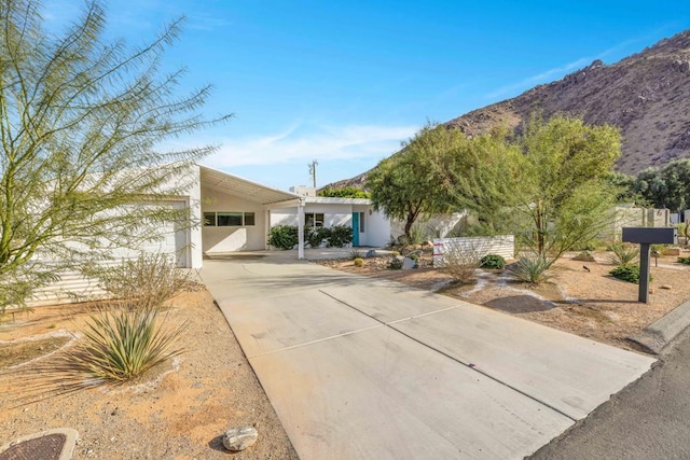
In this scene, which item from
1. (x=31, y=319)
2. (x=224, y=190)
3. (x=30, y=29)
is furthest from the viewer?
(x=224, y=190)

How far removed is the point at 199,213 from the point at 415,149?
880 cm

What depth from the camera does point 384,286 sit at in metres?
8.10

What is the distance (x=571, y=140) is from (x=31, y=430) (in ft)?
41.7

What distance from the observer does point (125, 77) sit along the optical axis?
300 centimetres

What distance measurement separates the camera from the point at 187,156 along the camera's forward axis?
358 centimetres

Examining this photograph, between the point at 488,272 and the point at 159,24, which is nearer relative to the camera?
the point at 159,24

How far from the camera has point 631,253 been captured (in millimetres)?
9766

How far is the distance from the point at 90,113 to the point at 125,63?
579 mm

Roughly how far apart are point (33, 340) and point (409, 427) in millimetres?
5387

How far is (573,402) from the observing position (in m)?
3.05

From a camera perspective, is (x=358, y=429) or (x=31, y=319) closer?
(x=358, y=429)

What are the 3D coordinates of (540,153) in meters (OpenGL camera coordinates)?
(4.77, 1.86, -7.69)

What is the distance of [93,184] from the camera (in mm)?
3201

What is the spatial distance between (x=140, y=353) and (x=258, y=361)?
1311 mm

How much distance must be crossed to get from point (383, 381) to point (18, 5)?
4703 mm

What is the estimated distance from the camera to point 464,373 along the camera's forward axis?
143 inches

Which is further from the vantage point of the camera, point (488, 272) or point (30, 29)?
point (488, 272)

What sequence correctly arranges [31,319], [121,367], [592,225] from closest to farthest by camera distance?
[121,367]
[31,319]
[592,225]

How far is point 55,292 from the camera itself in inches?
232

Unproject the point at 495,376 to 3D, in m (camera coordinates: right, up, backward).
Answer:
(1.69, -1.65, -3.54)

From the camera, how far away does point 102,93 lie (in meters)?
2.97

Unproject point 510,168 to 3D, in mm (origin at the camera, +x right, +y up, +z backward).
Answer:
(4365, 1621, -8328)
